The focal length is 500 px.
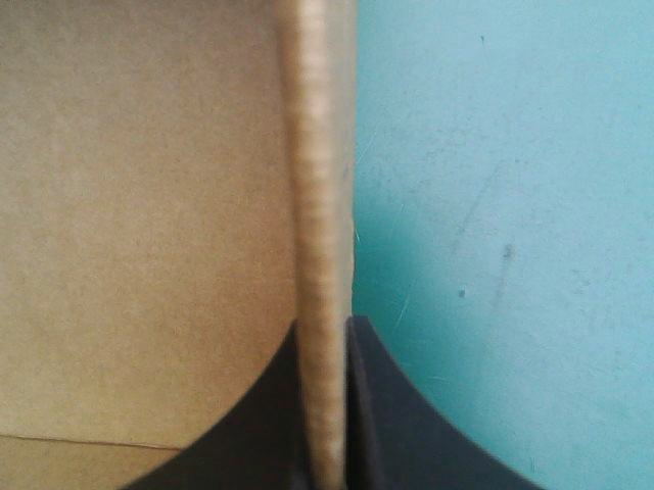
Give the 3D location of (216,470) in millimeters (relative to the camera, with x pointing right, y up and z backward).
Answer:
(-13, -30, -62)

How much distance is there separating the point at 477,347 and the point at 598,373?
6.7cm

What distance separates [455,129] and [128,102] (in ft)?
0.75

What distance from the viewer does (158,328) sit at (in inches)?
7.19

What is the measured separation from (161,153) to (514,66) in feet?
0.83

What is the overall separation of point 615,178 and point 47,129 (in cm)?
30.2

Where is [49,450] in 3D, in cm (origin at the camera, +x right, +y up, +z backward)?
(-10.7, -8.9, -19.7)

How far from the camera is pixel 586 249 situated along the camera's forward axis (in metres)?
0.30

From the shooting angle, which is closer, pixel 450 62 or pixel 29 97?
pixel 29 97

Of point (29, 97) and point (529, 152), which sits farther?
point (529, 152)

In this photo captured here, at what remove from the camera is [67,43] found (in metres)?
0.16

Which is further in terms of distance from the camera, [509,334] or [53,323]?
[509,334]

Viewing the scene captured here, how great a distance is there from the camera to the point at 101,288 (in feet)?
0.60

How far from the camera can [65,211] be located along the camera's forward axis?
6.90 inches

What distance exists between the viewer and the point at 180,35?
15.3 centimetres

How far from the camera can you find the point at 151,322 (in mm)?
182

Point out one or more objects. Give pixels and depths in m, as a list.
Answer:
- cover (153, 225): 0.172 m
- box (143, 204): 0.170 m

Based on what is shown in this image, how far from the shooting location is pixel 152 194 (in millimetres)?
169
